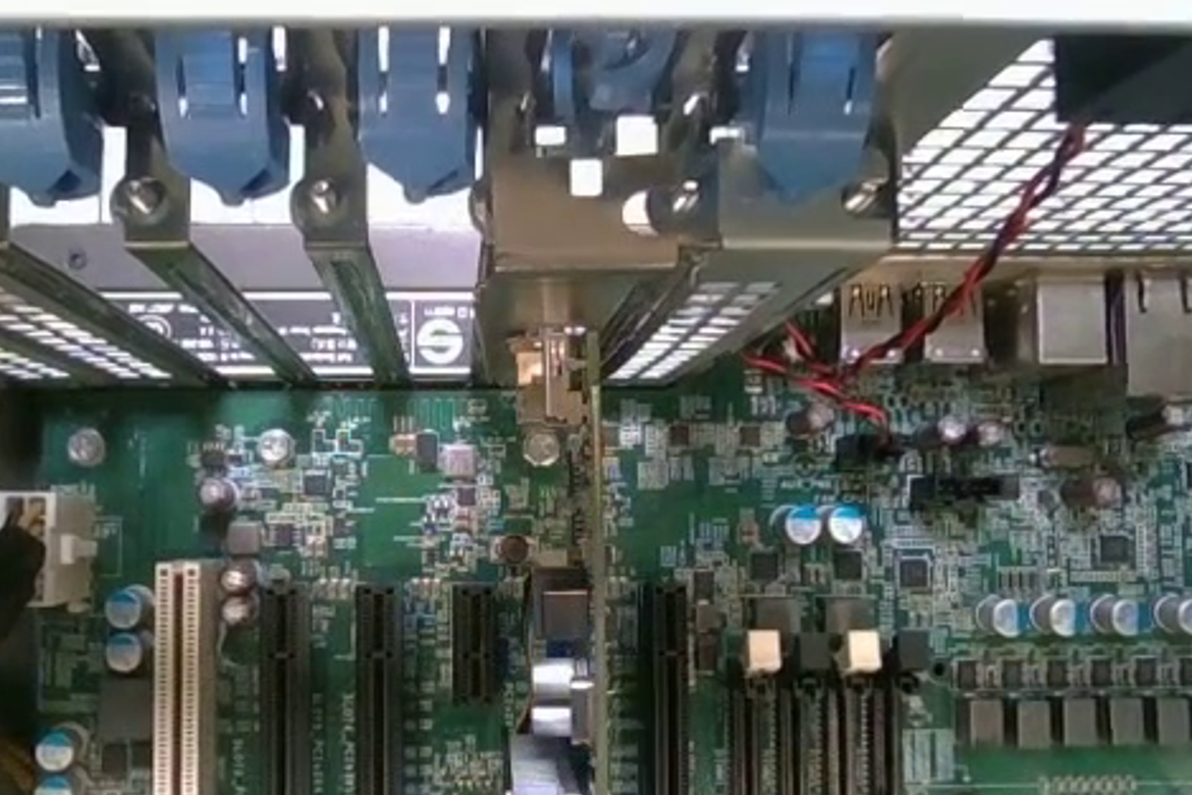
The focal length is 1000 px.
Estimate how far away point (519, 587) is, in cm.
22.0
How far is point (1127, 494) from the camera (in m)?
0.224
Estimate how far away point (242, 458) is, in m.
0.222
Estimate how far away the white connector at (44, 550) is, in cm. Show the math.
Real span ≈ 2.3 cm
Edges: (44, 491), (44, 605)
Span in the image = 605 - 491 = 114 px
Distance from the camera = focal length * real span / span in the image = 1000 * 2.3 / 114 = 20.2 cm
